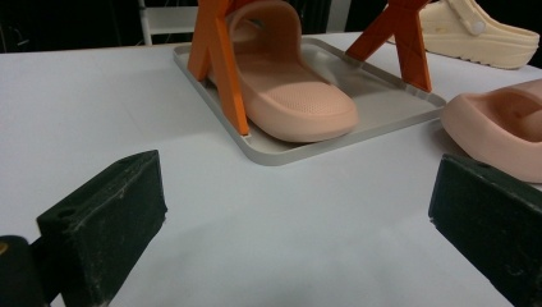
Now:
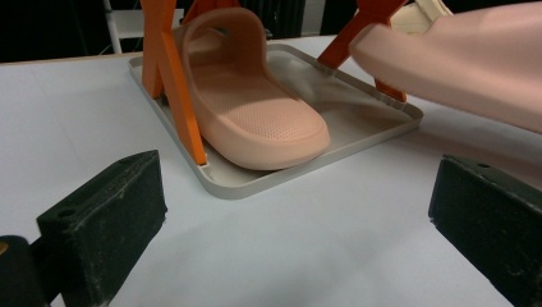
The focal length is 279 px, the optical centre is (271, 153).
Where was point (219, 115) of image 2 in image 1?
[260, 93]
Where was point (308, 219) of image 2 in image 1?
[337, 185]
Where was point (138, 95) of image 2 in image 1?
[183, 78]
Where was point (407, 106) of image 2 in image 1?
[431, 96]
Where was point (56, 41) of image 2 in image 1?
[94, 36]
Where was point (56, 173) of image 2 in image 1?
[121, 137]
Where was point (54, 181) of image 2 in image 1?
[120, 143]
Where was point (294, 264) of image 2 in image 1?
[325, 218]
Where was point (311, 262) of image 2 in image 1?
[340, 218]
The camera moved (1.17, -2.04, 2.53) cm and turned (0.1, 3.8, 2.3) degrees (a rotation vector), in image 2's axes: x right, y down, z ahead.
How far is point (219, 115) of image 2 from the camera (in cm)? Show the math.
Match in image 1: (260, 93)
Lens distortion: small
With the camera's turn undone = (260, 93) rotated by (-0.1, -3.8, -2.3) degrees = (239, 94)
Shift in y = 94 - 115 = -21 px
Pixels from centre = 94 - 153 = -59 px
Depth = (focal length × move down - pixels from centre × move ahead) / shift = (279 × (-2.04) - (-59) × 2.53) / (-21) = (-569.16 - (-149.27)) / (-21) = -419.89 / (-21) = 20.0 cm
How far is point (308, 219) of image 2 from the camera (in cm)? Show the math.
Match in image 1: (337, 185)
Lens distortion: small
With the camera's turn undone = (337, 185) rotated by (-0.1, -3.8, -2.3) degrees = (319, 183)
Shift in y = 183 - 219 = -36 px
Pixels from centre = 183 - 153 = 30 px
Depth = (focal length × move down - pixels from centre × move ahead) / shift = (279 × (-2.04) - 30 × 2.53) / (-36) = (-569.16 - 75.9) / (-36) = -645.06 / (-36) = 17.9 cm
